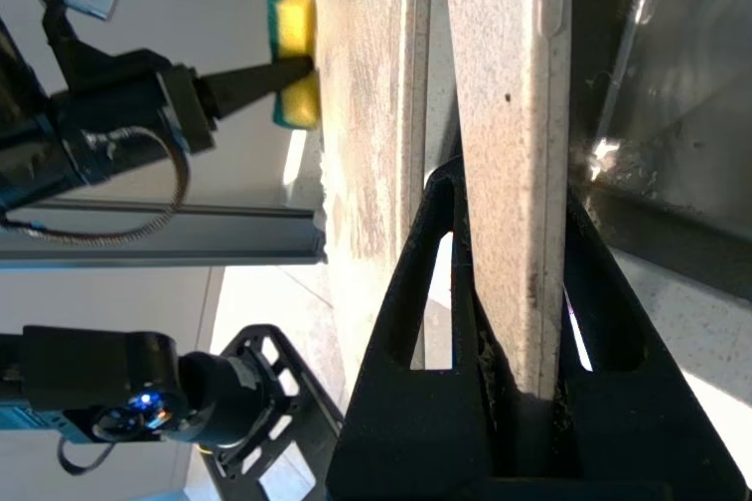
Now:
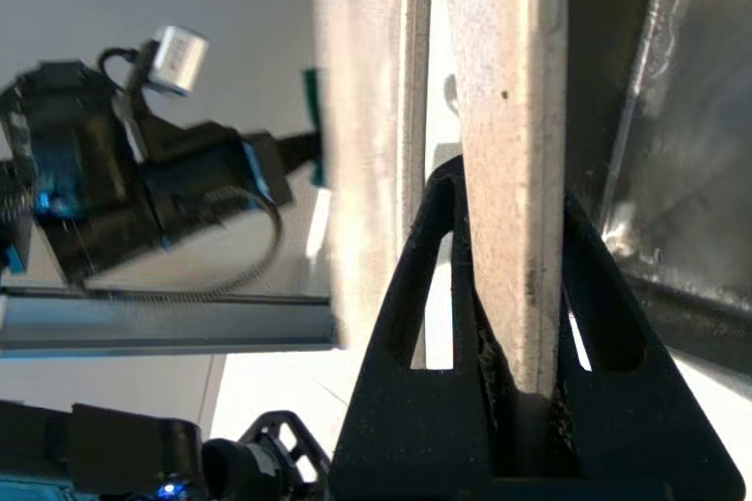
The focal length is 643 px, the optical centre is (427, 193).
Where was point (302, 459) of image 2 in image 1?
[284, 373]
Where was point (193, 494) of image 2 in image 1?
[170, 404]
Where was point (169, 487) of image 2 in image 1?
[144, 397]
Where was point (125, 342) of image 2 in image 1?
[98, 254]
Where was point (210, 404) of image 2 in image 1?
[210, 315]
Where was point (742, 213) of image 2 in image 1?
[751, 128]
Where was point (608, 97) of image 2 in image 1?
out of view
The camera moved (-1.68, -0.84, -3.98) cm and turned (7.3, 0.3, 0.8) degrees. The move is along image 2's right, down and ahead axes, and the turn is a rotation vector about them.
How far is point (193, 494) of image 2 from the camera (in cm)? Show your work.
In image 1: (170, 404)
Lens distortion: small
Corrected for the turn = (170, 404) rotated by (-7.3, -0.3, -0.8) degrees = (156, 504)
Parallax in x = 156 - 193 = -37 px
Pixels from centre = 156 - 427 = -271 px
Depth = (focal length · move right - pixels from centre · move ahead) / parallax = (643 · (-1.68) - (-271) · (-3.98)) / (-37) = (-1080.24 - 1078.58) / (-37) = -2158.82 / (-37) = 58.3 cm
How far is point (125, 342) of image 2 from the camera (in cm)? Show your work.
In image 1: (98, 254)
Lens distortion: small
Corrected for the turn = (98, 254) rotated by (-7.3, -0.3, -0.8) degrees = (88, 343)
Parallax in x = 88 - 125 = -37 px
Pixels from centre = 88 - 427 = -339 px
Depth = (focal length · move right - pixels from centre · move ahead) / parallax = (643 · (-1.68) - (-339) · (-3.98)) / (-37) = (-1080.24 - 1349.22) / (-37) = -2429.46 / (-37) = 65.7 cm
